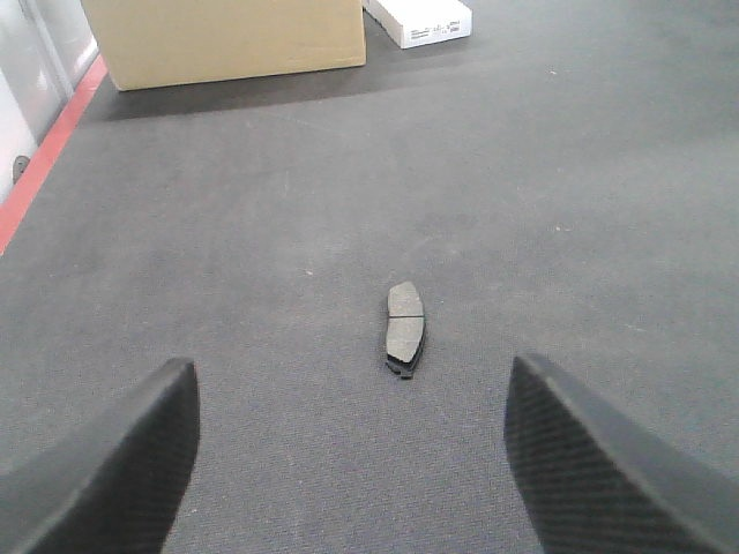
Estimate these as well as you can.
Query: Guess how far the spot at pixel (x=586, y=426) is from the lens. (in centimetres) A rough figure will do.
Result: Approximately 9 centimetres.
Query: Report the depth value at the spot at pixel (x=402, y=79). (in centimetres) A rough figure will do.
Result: Maybe 97 centimetres.
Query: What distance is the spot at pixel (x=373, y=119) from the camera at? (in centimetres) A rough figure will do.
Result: I'd estimate 87 centimetres.
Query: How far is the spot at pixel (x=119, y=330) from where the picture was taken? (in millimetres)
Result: About 568 millimetres.
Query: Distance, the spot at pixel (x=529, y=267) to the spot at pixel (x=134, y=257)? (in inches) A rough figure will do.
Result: approx 17 inches
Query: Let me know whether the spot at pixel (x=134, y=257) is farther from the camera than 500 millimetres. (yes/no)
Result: yes
